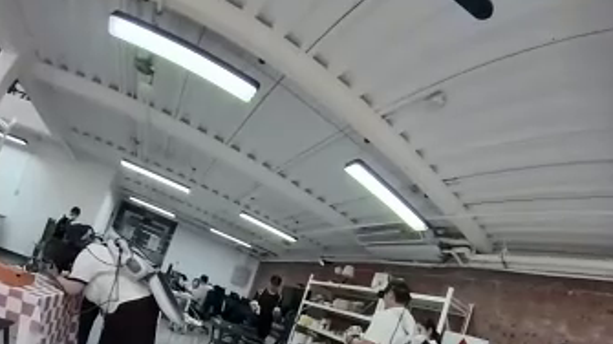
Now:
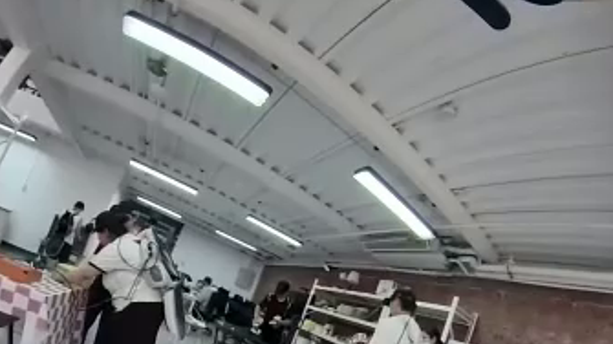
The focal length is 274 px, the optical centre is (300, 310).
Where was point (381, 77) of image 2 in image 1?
[369, 69]
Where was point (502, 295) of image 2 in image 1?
[496, 285]
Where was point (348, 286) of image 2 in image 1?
[343, 280]
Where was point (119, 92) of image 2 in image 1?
[108, 92]
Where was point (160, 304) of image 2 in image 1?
[152, 303]
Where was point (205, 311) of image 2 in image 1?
[202, 310]
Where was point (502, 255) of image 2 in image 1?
[496, 244]
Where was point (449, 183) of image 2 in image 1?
[440, 174]
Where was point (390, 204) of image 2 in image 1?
[382, 196]
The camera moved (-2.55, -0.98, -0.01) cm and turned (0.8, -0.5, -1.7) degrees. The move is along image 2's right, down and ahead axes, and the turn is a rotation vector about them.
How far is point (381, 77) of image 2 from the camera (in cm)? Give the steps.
In image 1: (369, 69)
Lens distortion: too large to triangulate
Depth ≈ 150.0 cm
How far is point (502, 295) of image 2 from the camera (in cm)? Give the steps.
In image 1: (496, 285)
Lens distortion: too large to triangulate
Depth ≈ 293.2 cm
